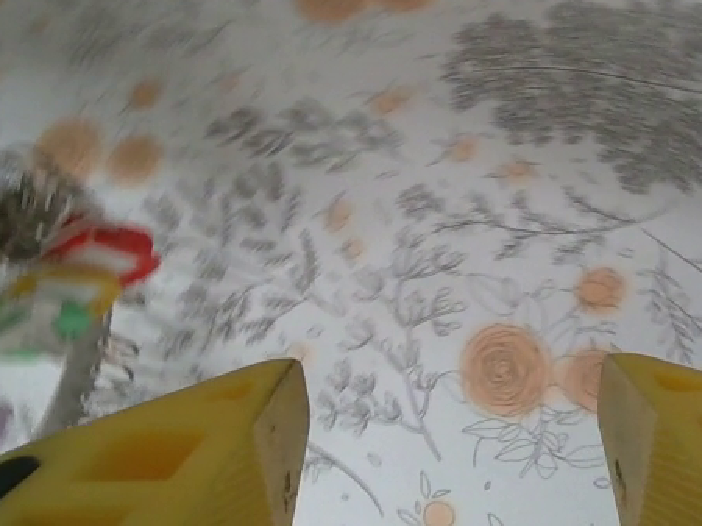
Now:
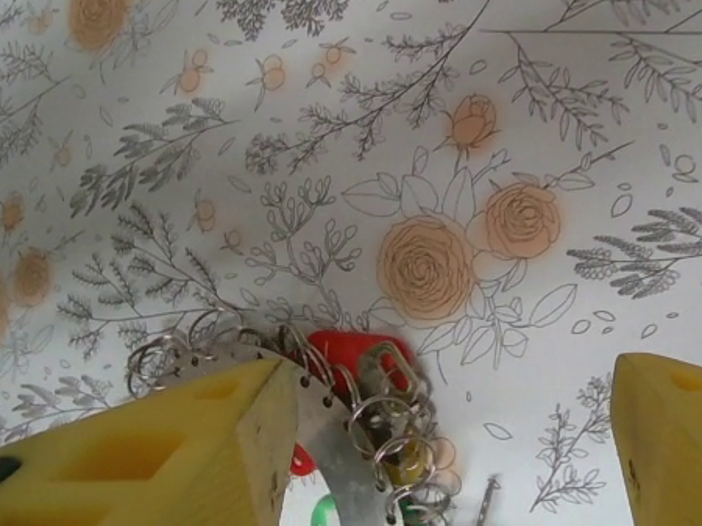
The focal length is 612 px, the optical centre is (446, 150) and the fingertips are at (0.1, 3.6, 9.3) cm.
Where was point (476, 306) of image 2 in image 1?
[530, 422]
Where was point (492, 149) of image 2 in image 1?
[605, 317]
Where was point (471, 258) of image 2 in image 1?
[546, 385]
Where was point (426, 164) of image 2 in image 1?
[549, 296]
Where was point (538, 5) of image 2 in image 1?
[692, 240]
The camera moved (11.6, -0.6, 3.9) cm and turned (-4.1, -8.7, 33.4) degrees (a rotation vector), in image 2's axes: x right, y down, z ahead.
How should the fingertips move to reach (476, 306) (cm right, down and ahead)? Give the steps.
In image 1: (530, 422)
Lens distortion: small
Without the rotation = (530, 422) rotated by (4.1, 8.7, -33.4) degrees = (748, 266)
Shift in x = 748 - 476 = 272 px
Pixels from centre = 748 - 446 = 302 px
Depth = (focal length · move right - pixels from centre · move ahead) / shift = (612 · 11.6 - 302 · 3.9) / 272 = (7099.2 - 1177.8) / 272 = 5921.4 / 272 = 21.8 cm
Right of the camera = (x - centre x) · depth / focal length = (476 - 446) · 21.8 / 612 = 1.1 cm
Down from the camera = (y - centre y) · depth / focal length = (306 - 150) · 21.8 / 612 = 5.6 cm
Offset = (right, down, depth) - fingertips = (1.1, 5.6, 21.8) - (0.1, 3.6, 9.3) = (1.0, 2.0, 12.5) cm
Between the fingers? no
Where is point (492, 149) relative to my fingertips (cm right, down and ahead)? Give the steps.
In image 1: (605, 317)
Lens distortion: small
Without the rotation = (605, 317) rotated by (4.1, 8.7, -33.4) degrees = (760, 135)
Shift in x = 760 - 492 = 268 px
Pixels from centre = 760 - 446 = 314 px
Depth = (focal length · move right - pixels from centre · move ahead) / shift = (612 · 11.6 - 314 · 3.9) / 268 = (7099.2 - 1224.6) / 268 = 5874.6 / 268 = 21.9 cm
Right of the camera = (x - centre x) · depth / focal length = (492 - 446) · 21.9 / 612 = 1.6 cm
Down from the camera = (y - centre y) · depth / focal length = (149 - 150) · 21.9 / 612 = 0.0 cm
Offset = (right, down, depth) - fingertips = (1.6, 0.0, 21.9) - (0.1, 3.6, 9.3) = (1.5, -3.6, 12.6) cm
Between the fingers? no
